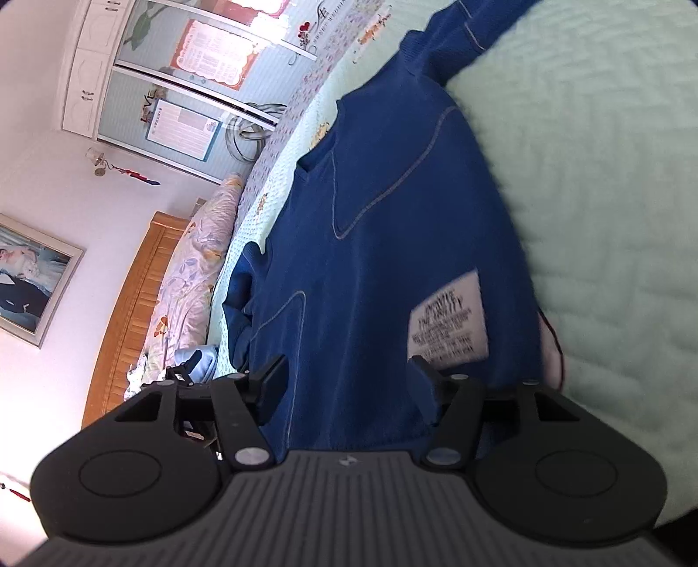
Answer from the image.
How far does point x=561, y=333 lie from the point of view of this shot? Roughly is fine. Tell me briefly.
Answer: The depth of point x=561, y=333 is 4 inches.
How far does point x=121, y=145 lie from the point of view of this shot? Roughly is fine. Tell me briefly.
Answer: The depth of point x=121, y=145 is 85 inches.
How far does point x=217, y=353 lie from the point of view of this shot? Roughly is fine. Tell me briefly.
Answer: The depth of point x=217, y=353 is 31 inches.
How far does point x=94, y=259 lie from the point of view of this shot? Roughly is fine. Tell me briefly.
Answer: The depth of point x=94, y=259 is 63 inches.
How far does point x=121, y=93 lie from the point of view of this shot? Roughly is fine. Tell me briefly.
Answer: The depth of point x=121, y=93 is 72 inches.
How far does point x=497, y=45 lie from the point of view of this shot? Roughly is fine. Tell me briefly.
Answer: The depth of point x=497, y=45 is 7 inches.
